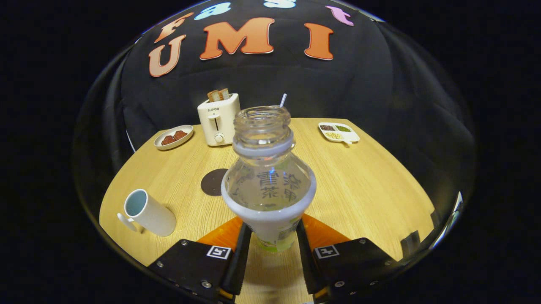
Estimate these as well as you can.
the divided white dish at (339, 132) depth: 470 millimeters
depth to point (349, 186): 274 millimeters
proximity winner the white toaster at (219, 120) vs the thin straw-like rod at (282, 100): the white toaster
